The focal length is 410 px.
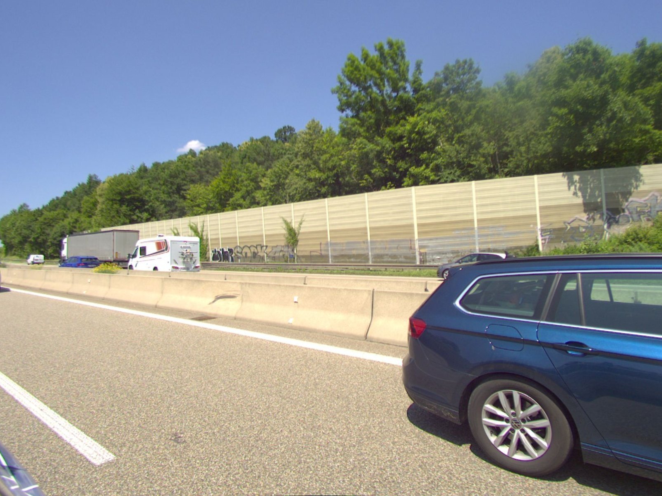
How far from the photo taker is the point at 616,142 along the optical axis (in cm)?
2744

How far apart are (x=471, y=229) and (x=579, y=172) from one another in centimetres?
768

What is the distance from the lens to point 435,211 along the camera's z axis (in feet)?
94.8

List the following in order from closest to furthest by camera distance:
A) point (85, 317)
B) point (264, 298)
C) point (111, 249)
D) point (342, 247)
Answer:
point (264, 298) → point (85, 317) → point (342, 247) → point (111, 249)

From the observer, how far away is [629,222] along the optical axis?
88.0ft

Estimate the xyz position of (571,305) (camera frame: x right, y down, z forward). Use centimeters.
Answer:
(220, 51, 382)

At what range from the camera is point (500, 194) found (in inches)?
1111

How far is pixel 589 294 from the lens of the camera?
2.58 metres

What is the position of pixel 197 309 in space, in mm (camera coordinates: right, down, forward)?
(-3221, 1442, 9925)

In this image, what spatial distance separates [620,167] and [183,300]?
28587mm

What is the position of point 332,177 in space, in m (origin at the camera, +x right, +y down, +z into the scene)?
(0.10, -6.40, 38.44)

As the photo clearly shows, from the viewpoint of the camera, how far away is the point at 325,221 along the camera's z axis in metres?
34.4

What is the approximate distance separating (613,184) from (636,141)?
2.95m

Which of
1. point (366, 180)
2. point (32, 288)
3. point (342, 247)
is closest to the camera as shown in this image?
point (32, 288)

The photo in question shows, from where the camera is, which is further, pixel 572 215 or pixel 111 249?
pixel 111 249

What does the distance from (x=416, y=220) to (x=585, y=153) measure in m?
11.3

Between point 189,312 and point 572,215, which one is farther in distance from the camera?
point 572,215

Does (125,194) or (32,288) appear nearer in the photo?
(32,288)

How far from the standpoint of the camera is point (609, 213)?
27171mm

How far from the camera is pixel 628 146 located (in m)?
27.0

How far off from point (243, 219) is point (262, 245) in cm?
383

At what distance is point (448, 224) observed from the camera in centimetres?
2874

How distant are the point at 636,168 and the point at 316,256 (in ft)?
76.2
